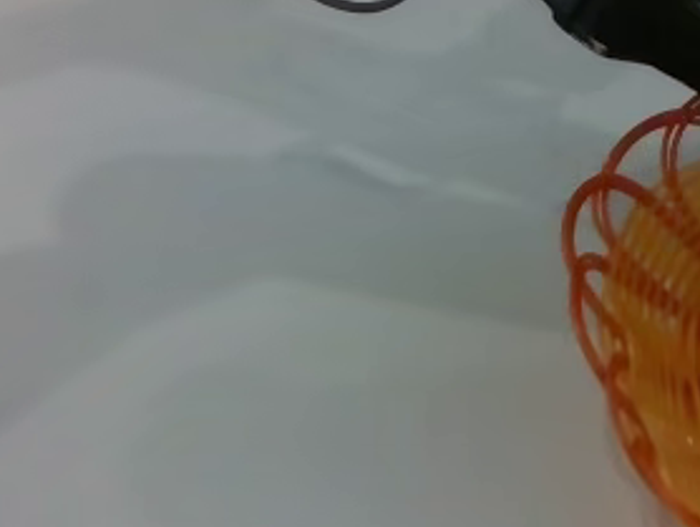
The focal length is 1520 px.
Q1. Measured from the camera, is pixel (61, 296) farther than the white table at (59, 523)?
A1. Yes

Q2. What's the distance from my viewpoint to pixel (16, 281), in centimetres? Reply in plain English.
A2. Relative to the camera, pixel (16, 281) sits at a depth of 46.0 cm.

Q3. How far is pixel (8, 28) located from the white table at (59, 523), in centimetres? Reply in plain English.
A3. From pixel (8, 28) to the white table at (59, 523) it is 30.5 cm.

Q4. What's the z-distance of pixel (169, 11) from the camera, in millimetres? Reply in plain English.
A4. From the viewpoint of this photo, pixel (169, 11) is 623 mm away.

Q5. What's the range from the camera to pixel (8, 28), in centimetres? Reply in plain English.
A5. The camera is separated from pixel (8, 28) by 62.0 cm.

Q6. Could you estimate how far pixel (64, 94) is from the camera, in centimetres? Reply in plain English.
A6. Pixel (64, 94) sits 56.4 cm from the camera.

